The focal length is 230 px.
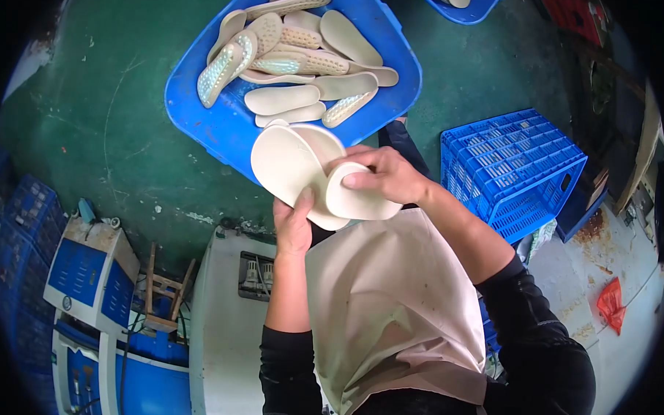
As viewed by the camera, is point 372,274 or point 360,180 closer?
point 360,180

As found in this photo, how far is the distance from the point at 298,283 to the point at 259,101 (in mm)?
533

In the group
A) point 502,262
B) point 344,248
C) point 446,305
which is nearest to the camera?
point 502,262

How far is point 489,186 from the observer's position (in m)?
0.60

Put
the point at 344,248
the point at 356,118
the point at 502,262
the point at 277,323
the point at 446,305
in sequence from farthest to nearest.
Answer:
the point at 356,118, the point at 344,248, the point at 446,305, the point at 277,323, the point at 502,262

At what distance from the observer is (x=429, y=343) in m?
0.35

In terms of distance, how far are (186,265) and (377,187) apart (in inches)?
59.28

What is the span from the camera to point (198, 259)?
3.999 feet

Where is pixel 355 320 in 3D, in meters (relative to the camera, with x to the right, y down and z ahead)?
(0.048, 0.227, 0.410)

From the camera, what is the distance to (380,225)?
51.3 centimetres

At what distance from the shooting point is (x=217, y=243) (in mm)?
923

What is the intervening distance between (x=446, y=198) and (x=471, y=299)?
251mm

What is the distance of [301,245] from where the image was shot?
0.38m

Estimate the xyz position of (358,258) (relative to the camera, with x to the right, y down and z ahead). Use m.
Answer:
(0.059, 0.114, 0.496)

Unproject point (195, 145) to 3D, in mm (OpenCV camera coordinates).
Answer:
(-506, -234, 706)

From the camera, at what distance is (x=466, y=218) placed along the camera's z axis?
0.29 meters

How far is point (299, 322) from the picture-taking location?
35.6 centimetres

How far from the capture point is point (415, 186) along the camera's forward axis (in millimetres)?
304

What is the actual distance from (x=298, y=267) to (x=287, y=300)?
0.06m

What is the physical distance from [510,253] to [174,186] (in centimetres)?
113.6

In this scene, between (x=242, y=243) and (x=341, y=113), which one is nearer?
(x=341, y=113)

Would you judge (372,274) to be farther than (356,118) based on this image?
No

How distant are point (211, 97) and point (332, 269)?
560 millimetres
